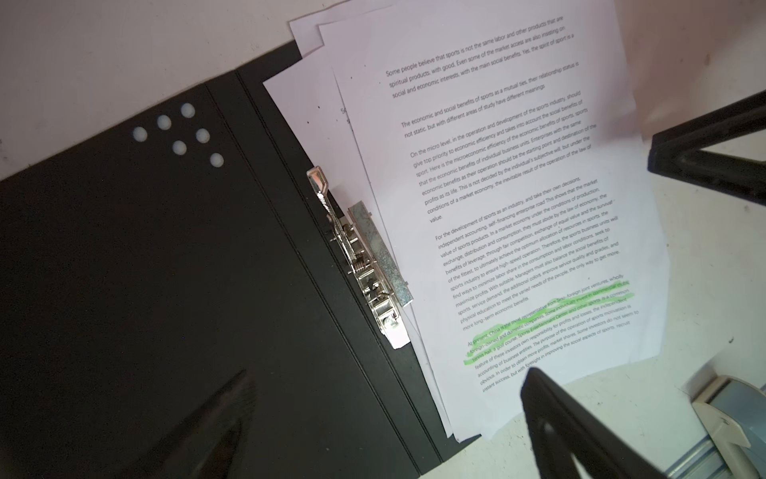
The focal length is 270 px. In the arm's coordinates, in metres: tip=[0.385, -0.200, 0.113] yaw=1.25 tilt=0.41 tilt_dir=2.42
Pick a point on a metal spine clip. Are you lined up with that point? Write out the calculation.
Metal spine clip: at (384, 288)
Where the gripper would land: (358, 300)
Offset right in the picture ≈ 0.018 m
Offset up in the picture ≈ 0.008 m
Picture right, in the arm's axes = (cos(yaw), sin(yaw)) = (cos(1.25), sin(1.25)) = (0.315, 0.949)
Picture up, in the arm's axes = (-sin(yaw), cos(yaw)) = (-0.949, 0.315)
Move = offset right * picture right + offset up * picture up = 0.018 * (0.315, 0.949) + 0.008 * (-0.949, 0.315) = (-0.002, 0.020) m
Target = tip + move = (0.385, -0.200) + (-0.002, 0.020) = (0.383, -0.180) m
Length of the move = sqrt((-0.002)^2 + 0.020^2) = 0.02010 m
Lined up (within 0.02 m)? 0.02010 >= 0.02, so no
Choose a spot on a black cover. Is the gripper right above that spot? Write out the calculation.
Black cover: at (174, 278)
Where the gripper would land: (358, 300)
Offset right in the picture ≈ -0.115 m
Offset up in the picture ≈ 0.020 m
Picture right, in the arm's axes = (cos(yaw), sin(yaw)) = (cos(1.25), sin(1.25)) = (0.315, 0.949)
Picture up, in the arm's axes = (-sin(yaw), cos(yaw)) = (-0.949, 0.315)
Move = offset right * picture right + offset up * picture up = -0.115 * (0.315, 0.949) + 0.020 * (-0.949, 0.315) = (-0.055, -0.103) m
Target = tip + move = (0.385, -0.200) + (-0.055, -0.103) = (0.330, -0.303) m
Length of the move = sqrt((-0.055)^2 + (-0.103)^2) = 0.117 m
Lined up (within 0.02 m)? 0.117 >= 0.02, so no
